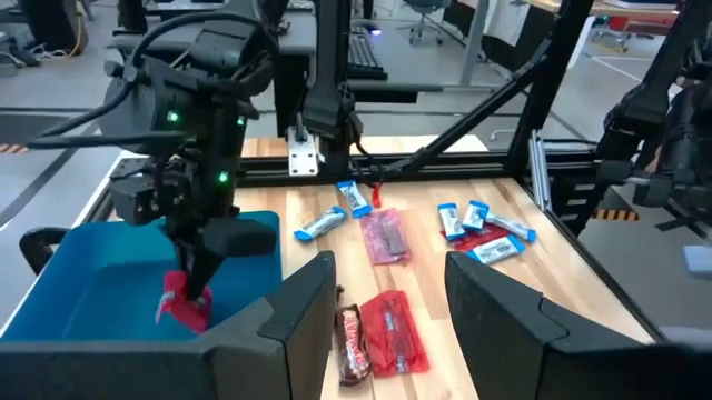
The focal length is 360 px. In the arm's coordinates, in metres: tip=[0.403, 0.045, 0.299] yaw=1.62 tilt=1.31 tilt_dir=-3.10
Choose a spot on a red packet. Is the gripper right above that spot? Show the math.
Red packet: pixel (396, 351)
Spot straight below the gripper: below the image
Offset right in the image: about 0.043 m
Offset up in the image: about 0.155 m
Image right, in the arm's axes = (cos(yaw), sin(yaw)) = (cos(1.62), sin(1.62)) = (-0.049, 0.999)
Image up, in the arm's axes = (-sin(yaw), cos(yaw)) = (-0.999, -0.049)
Move = offset right * image right + offset up * image up = 0.043 * (-0.049, 0.999) + 0.155 * (-0.999, -0.049) = (-0.157, 0.035) m
Goal = tip + move = (0.403, 0.045) + (-0.157, 0.035) = (0.246, 0.080) m
Length of the move = sqrt((-0.157)^2 + 0.035^2) = 0.161 m
Lined up (within 0.02 m)? 0.161 >= 0.02, so no
